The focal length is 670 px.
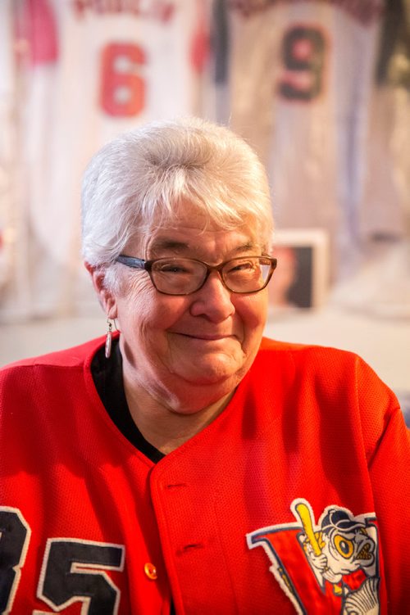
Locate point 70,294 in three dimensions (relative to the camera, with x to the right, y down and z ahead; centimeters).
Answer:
(-48, -5, 238)

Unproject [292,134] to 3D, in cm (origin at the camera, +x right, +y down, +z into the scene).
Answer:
(31, -61, 237)

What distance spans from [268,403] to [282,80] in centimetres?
136

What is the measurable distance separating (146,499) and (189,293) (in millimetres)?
424

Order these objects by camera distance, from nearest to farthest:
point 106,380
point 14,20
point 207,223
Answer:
point 207,223, point 106,380, point 14,20

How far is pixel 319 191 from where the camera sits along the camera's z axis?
2.40 meters

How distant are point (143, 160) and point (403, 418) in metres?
0.78

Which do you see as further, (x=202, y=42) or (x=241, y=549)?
(x=202, y=42)

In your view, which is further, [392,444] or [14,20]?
[14,20]

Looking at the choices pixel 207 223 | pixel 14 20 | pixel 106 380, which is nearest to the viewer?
pixel 207 223

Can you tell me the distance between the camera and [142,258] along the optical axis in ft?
4.35

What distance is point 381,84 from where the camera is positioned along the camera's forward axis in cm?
238

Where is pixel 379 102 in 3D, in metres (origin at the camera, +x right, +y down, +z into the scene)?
(0.62, -0.73, 2.38)

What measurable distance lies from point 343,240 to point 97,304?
909 mm

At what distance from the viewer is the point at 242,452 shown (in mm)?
1402

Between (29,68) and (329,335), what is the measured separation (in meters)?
1.41

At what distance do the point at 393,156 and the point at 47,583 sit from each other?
182 centimetres

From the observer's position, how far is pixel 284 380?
1515 mm

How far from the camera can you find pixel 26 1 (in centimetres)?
226

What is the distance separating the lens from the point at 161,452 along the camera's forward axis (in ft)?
4.66

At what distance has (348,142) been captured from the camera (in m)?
2.39

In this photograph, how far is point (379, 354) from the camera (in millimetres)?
2453
